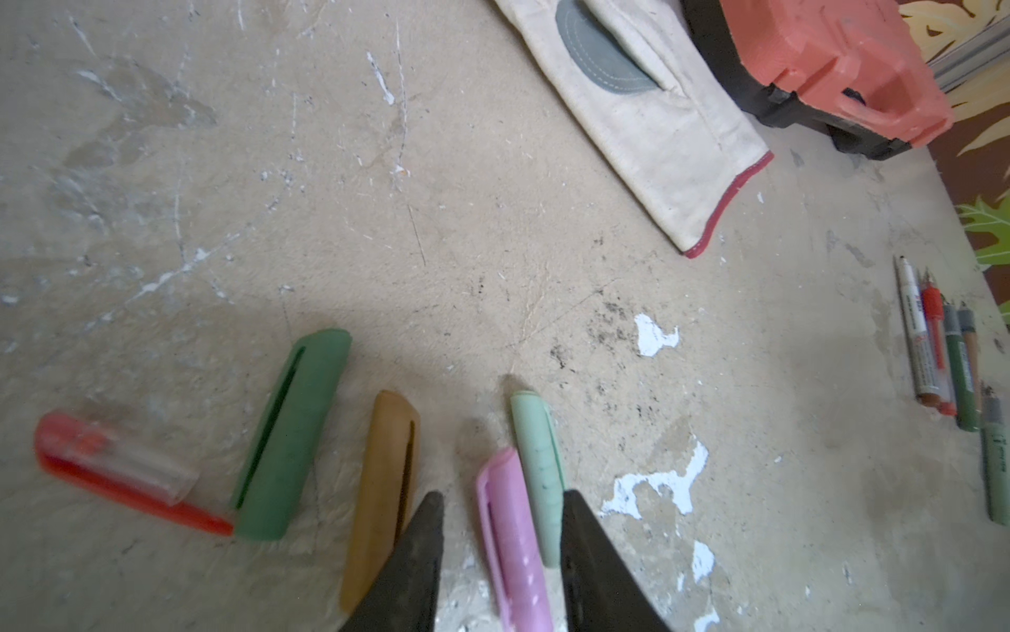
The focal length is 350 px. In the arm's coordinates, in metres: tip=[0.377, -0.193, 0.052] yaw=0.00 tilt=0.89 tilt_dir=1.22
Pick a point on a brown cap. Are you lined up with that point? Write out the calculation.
Brown cap: pixel (382, 493)
Going straight down, the gripper lands at: (462, 497)
Offset right in the picture ≈ -0.029 m
Offset up in the picture ≈ 0.003 m
Picture right, in the arm's axes = (cos(yaw), sin(yaw)) = (cos(0.00), sin(0.00)) = (1.000, 0.000)
Picture up, in the arm's axes = (-sin(yaw), cos(yaw)) = (0.000, 1.000)
Move = offset right × picture right + offset up × picture up = -0.029 × (1.000, 0.000) + 0.003 × (0.000, 1.000) = (-0.029, 0.003) m
Target = tip + move = (0.377, -0.193) + (-0.029, 0.003) = (0.348, -0.190) m
Length of the move = √((-0.029)² + 0.003²) = 0.029 m
Lined up (within 0.02 m)? 0.029 ≥ 0.02, so no
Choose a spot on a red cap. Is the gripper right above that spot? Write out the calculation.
Red cap: pixel (109, 470)
Going straight down, the gripper lands at: (462, 497)
Offset right in the picture ≈ -0.097 m
Offset up in the picture ≈ 0.011 m
Picture right, in the arm's axes = (cos(yaw), sin(yaw)) = (cos(0.00), sin(0.00)) = (1.000, 0.000)
Picture up, in the arm's axes = (-sin(yaw), cos(yaw)) = (0.000, 1.000)
Move = offset right × picture right + offset up × picture up = -0.097 × (1.000, 0.000) + 0.011 × (0.000, 1.000) = (-0.097, 0.011) m
Target = tip + move = (0.377, -0.193) + (-0.097, 0.011) = (0.280, -0.182) m
Length of the move = √((-0.097)² + 0.011²) = 0.098 m
Lined up (within 0.02 m)? 0.098 ≥ 0.02, so no
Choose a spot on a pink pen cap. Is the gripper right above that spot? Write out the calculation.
Pink pen cap: pixel (511, 541)
Going straight down, the gripper lands at: (462, 497)
Offset right in the picture ≈ 0.015 m
Offset up in the picture ≈ -0.013 m
Picture right, in the arm's axes = (cos(yaw), sin(yaw)) = (cos(0.00), sin(0.00)) = (1.000, 0.000)
Picture up, in the arm's axes = (-sin(yaw), cos(yaw)) = (0.000, 1.000)
Move = offset right × picture right + offset up × picture up = 0.015 × (1.000, 0.000) + (-0.013) × (0.000, 1.000) = (0.015, -0.013) m
Target = tip + move = (0.377, -0.193) + (0.015, -0.013) = (0.392, -0.206) m
Length of the move = √(0.015² + (-0.013)²) = 0.01985 m
Lined up (within 0.02 m)? 0.01985 < 0.02, so yes
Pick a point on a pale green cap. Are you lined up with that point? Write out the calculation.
Pale green cap: pixel (537, 464)
Going straight down, the gripper lands at: (462, 497)
Offset right in the picture ≈ 0.026 m
Offset up in the picture ≈ 0.010 m
Picture right, in the arm's axes = (cos(yaw), sin(yaw)) = (cos(0.00), sin(0.00)) = (1.000, 0.000)
Picture up, in the arm's axes = (-sin(yaw), cos(yaw)) = (0.000, 1.000)
Move = offset right × picture right + offset up × picture up = 0.026 × (1.000, 0.000) + 0.010 × (0.000, 1.000) = (0.026, 0.010) m
Target = tip + move = (0.377, -0.193) + (0.026, 0.010) = (0.403, -0.183) m
Length of the move = √(0.026² + 0.010²) = 0.028 m
Lined up (within 0.02 m)? 0.028 ≥ 0.02, so no
